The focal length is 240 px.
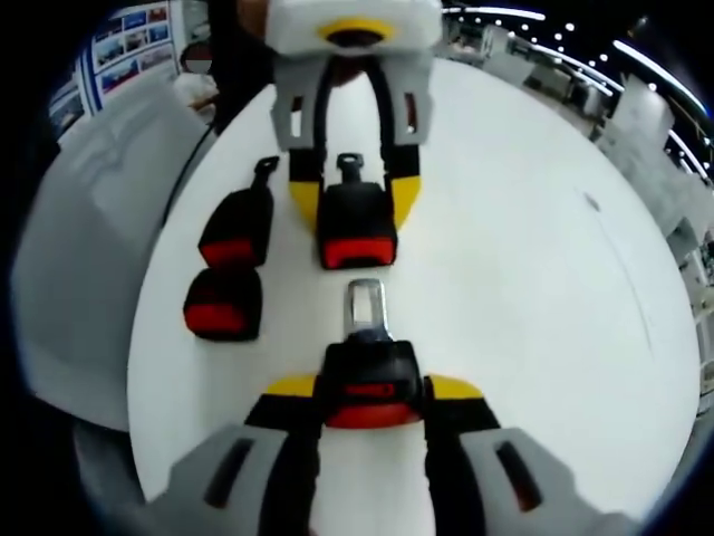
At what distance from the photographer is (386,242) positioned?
14.5 centimetres

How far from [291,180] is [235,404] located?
148 mm

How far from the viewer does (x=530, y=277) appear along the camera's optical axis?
16.4 cm

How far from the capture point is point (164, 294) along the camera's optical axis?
151 mm

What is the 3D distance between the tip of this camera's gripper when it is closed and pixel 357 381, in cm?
2.3

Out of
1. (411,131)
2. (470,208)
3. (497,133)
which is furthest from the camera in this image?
(497,133)

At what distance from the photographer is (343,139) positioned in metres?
0.264

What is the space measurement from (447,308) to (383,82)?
5.89 inches

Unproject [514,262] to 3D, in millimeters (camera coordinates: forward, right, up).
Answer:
(171, 128, 10)

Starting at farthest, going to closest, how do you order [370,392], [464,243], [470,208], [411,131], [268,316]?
[470,208]
[464,243]
[268,316]
[411,131]
[370,392]

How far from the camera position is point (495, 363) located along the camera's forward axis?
13.0 cm

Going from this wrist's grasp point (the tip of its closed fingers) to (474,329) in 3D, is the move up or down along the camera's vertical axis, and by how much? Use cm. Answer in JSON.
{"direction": "up", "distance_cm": 2.5}

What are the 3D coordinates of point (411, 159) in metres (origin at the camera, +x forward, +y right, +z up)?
(0.136, 0.030, 0.074)

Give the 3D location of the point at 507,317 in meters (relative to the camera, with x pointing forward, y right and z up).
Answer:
(0.146, 0.104, -0.031)

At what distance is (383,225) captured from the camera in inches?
5.81

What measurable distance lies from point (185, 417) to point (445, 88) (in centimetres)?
77.2

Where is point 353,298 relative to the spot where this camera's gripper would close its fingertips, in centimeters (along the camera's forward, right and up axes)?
(2.3, -1.1, 4.7)

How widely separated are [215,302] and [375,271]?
106mm

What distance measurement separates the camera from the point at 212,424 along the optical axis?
0.105 metres

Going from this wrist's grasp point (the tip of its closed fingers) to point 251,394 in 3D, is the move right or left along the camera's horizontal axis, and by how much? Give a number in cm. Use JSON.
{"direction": "left", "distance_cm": 7.3}

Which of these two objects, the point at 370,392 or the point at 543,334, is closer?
the point at 370,392

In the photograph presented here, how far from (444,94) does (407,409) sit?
61.6cm

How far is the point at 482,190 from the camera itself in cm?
21.7

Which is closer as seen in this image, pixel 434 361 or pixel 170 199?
pixel 434 361

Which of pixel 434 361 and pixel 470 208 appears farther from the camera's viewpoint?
pixel 470 208

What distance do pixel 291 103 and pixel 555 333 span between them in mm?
246

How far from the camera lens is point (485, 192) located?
0.708 ft
